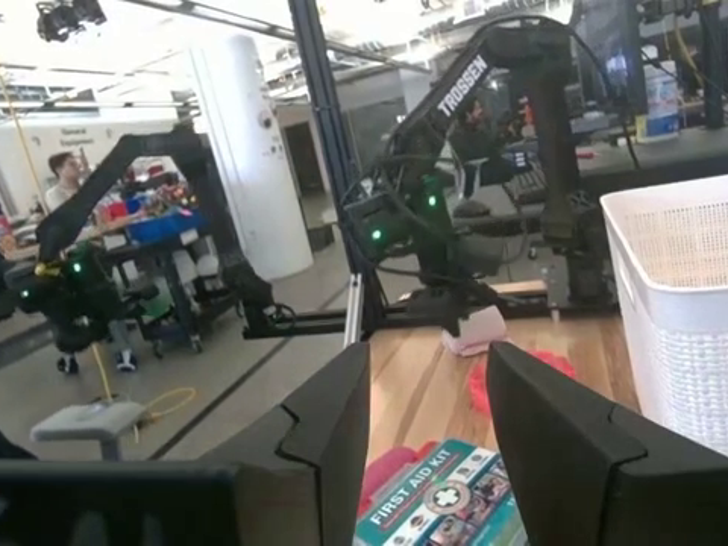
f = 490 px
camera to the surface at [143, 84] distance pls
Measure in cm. Maybe 469.5 cm.
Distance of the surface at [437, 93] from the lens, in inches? Approximately 23.0 in.
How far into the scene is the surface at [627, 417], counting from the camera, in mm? About 68 mm.
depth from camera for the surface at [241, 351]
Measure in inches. 131.6 in or so.
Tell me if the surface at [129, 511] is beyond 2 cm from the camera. yes
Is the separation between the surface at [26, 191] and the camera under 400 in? yes
